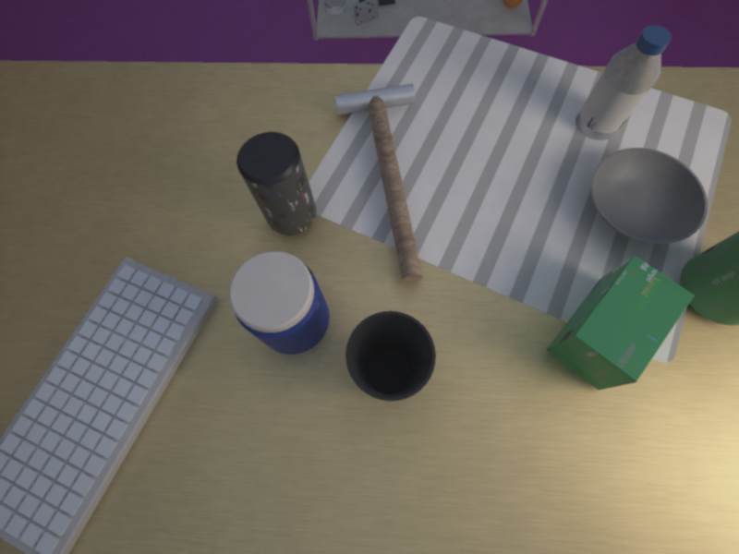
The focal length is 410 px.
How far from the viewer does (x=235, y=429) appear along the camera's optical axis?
447 mm

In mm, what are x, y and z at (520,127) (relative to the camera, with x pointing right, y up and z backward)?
(211, 208, -576)

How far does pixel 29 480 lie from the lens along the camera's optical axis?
42.0 centimetres

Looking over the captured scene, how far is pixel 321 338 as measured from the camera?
471mm

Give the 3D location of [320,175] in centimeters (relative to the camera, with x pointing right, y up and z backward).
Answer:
(-6.7, 13.7, -55.8)

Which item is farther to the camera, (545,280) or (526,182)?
(526,182)

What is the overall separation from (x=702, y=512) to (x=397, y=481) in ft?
0.981

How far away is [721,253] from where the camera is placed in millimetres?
426

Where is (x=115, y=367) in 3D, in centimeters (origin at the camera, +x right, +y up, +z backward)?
(-28.1, -10.0, -45.8)

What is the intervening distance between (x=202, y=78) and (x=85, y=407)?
48.2cm

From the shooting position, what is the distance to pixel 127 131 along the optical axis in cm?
59.7

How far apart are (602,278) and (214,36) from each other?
1.747 meters

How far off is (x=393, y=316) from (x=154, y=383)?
0.281 metres

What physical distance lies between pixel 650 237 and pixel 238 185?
524mm

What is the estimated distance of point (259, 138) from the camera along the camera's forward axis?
1.419ft

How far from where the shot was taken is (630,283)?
41.3 centimetres

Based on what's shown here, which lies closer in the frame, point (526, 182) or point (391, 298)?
point (391, 298)

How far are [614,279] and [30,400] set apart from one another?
0.635 m

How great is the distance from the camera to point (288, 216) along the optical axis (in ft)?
1.576

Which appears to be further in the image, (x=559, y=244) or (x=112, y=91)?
(x=112, y=91)

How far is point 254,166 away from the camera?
420 mm
